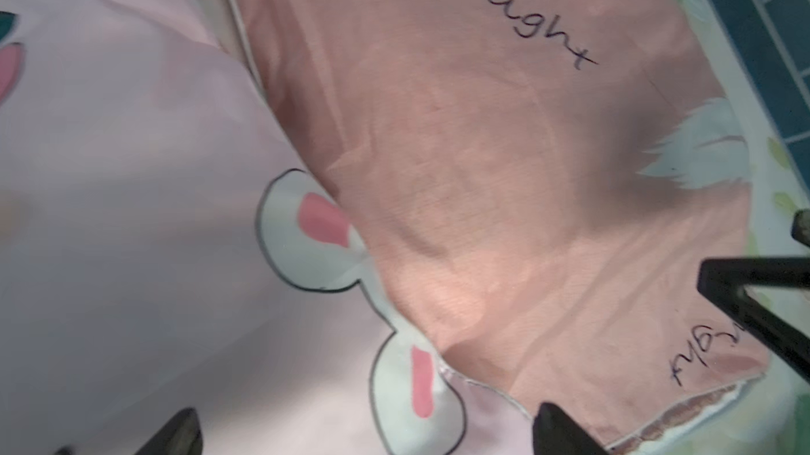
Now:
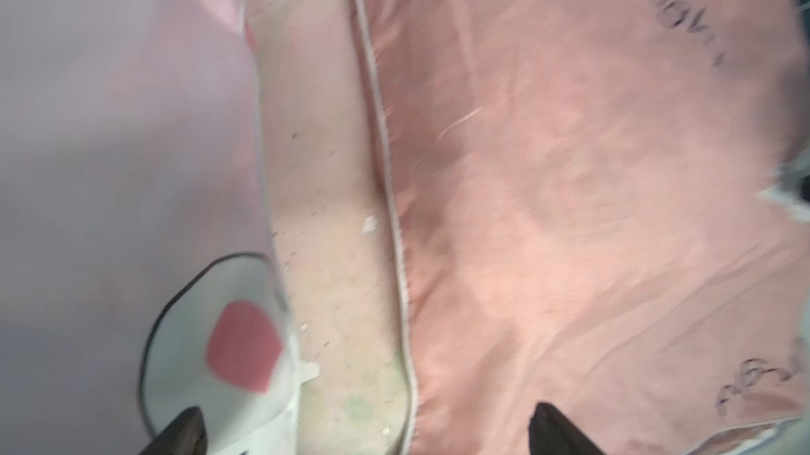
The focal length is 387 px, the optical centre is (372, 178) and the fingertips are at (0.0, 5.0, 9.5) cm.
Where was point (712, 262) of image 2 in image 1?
[605, 245]
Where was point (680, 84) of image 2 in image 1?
[537, 90]
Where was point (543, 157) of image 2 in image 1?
[408, 184]
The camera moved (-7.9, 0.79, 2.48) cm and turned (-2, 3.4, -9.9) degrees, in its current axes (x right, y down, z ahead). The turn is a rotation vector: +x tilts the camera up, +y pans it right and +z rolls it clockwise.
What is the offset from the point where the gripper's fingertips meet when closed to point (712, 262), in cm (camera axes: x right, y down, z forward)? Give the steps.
Match in image 1: (605, 245)
Lens distortion: small
Without the rotation = (605, 245) rotated by (2, -3.4, 9.9) degrees = (560, 265)
Parallax in x = 560 − 712 = -152 px
Pixels from centre = 560 − 372 = 188 px
Depth = (focal length × move right − pixels from centre × move ahead) ÷ parallax = (387 × (-7.9) − 188 × 2.48) ÷ (-152) = (-3057.3 − 466.24) ÷ (-152) = -3523.54 ÷ (-152) = 23.2 cm
Right of the camera ≈ 20.5 cm
Down from the camera ≈ 4.7 cm
From the fingertips = (right, down, depth) − fingertips = (20.5, 4.7, 23.2) − (0.0, 5.0, 9.5) = (20.5, -0.3, 13.7) cm
Would closing now pinch that exact spot? no
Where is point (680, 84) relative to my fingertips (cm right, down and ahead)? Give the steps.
Match in image 1: (537, 90)
Lens distortion: small
Without the rotation = (537, 90) rotated by (2, -3.4, 9.9) degrees = (525, 105)
Parallax in x = 525 − 680 = -155 px
Pixels from centre = 525 − 372 = 153 px
Depth = (focal length × move right − pixels from centre × move ahead) ÷ parallax = (387 × (-7.9) − 153 × 2.48) ÷ (-155) = (-3057.3 − 379.44) ÷ (-155) = -3436.74 ÷ (-155) = 22.2 cm
Right of the camera ≈ 17.8 cm
Down from the camera ≈ -5.1 cm
From the fingertips = (right, down, depth) − fingertips = (17.8, -5.1, 22.2) − (0.0, 5.0, 9.5) = (17.8, -10.1, 12.7) cm
Would closing now pinch that exact spot? no
